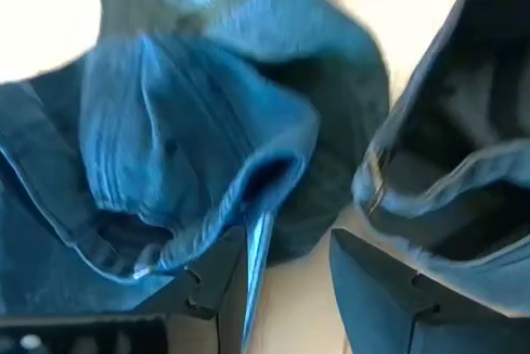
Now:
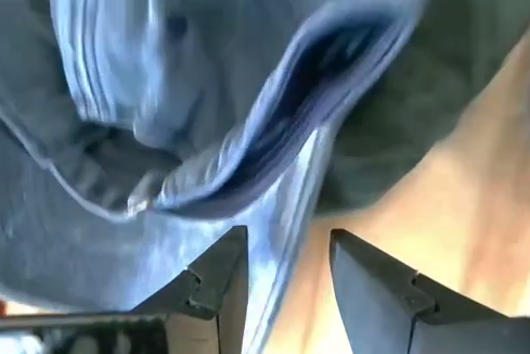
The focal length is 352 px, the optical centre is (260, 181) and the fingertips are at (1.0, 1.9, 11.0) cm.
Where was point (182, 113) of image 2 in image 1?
[173, 203]
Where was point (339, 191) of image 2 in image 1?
[285, 244]
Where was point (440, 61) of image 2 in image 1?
[338, 160]
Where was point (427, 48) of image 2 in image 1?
[329, 151]
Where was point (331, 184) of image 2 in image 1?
[276, 242]
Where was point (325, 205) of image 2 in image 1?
[272, 259]
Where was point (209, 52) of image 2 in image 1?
[191, 163]
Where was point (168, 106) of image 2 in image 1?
[165, 199]
